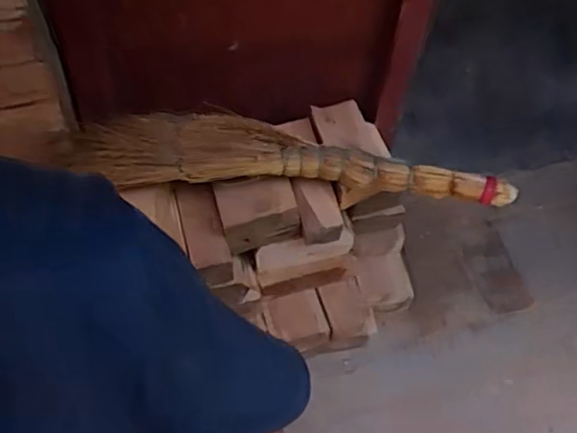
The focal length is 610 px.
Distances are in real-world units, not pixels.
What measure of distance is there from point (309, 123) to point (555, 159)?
2.671 feet

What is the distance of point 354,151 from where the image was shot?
0.956 meters

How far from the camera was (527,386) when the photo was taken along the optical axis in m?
1.205

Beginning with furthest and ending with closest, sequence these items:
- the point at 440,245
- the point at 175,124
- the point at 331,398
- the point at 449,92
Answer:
the point at 449,92 → the point at 440,245 → the point at 331,398 → the point at 175,124

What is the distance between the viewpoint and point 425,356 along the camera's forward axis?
48.87 inches

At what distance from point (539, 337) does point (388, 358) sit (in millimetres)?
320

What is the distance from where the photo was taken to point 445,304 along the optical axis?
129.2 cm

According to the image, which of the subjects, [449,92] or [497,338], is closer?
[497,338]

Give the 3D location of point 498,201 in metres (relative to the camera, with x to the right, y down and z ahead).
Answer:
(0.329, -0.024, 0.953)

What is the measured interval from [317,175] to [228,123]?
0.564 ft

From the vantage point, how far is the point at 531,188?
1.517 metres

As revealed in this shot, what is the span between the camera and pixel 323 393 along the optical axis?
1175 mm

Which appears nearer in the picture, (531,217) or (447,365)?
(447,365)

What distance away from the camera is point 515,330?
1270mm

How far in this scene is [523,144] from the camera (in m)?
1.578

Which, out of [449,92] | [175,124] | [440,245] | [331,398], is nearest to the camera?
[175,124]

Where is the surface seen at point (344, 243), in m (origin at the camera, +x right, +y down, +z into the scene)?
(0.099, 0.047, 1.078)

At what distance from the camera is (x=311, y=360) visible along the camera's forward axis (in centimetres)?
118.9

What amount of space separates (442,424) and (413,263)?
331 mm

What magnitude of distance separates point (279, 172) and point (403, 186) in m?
0.199

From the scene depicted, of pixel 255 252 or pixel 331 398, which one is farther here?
pixel 331 398

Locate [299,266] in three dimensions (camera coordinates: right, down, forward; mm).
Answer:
(19, 89, 1085)

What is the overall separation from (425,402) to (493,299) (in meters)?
0.279
